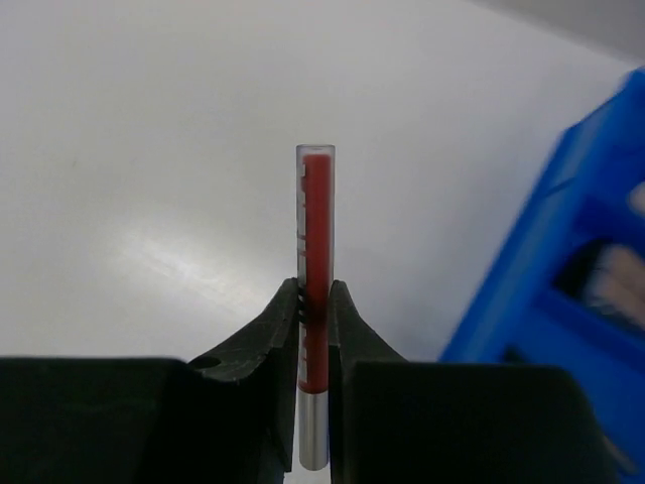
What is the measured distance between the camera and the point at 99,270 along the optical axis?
328 mm

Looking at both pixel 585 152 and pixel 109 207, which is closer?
pixel 585 152

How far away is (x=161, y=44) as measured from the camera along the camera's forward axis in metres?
0.373

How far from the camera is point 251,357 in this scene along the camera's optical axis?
3.06 inches

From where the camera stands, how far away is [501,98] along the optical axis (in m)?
0.376

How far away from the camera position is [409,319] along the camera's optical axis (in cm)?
33.0

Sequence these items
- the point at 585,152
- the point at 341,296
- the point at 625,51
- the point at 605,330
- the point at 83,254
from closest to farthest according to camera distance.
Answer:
1. the point at 341,296
2. the point at 585,152
3. the point at 605,330
4. the point at 83,254
5. the point at 625,51

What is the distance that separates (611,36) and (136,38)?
1.466 feet

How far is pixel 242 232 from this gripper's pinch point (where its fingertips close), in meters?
0.204

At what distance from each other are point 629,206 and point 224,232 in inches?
13.64

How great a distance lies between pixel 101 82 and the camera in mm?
363

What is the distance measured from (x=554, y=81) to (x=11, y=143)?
20.02 inches

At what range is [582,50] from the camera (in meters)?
0.387

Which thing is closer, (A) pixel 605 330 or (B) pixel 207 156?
(A) pixel 605 330

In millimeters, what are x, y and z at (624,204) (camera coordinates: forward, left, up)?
(337, -252, 30)

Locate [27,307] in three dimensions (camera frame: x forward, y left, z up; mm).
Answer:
(319, 248, -55)

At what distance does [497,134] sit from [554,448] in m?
0.383

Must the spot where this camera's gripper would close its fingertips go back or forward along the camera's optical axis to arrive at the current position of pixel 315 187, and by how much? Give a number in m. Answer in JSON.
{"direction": "back", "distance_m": 0.022}

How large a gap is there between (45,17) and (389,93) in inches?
13.25

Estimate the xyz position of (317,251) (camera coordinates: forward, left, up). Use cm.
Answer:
(13.2, 0.5, -0.4)

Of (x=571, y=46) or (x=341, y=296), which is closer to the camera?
(x=341, y=296)

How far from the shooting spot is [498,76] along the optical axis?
381mm

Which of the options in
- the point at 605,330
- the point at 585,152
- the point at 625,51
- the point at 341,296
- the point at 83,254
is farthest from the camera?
the point at 625,51

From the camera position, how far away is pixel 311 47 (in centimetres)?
37.9

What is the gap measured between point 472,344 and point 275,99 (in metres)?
0.268

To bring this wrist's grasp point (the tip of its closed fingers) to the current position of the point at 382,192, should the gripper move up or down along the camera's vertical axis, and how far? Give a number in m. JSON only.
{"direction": "up", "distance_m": 0.061}

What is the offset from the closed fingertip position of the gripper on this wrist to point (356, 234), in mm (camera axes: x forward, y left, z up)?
(193, -27, 23)
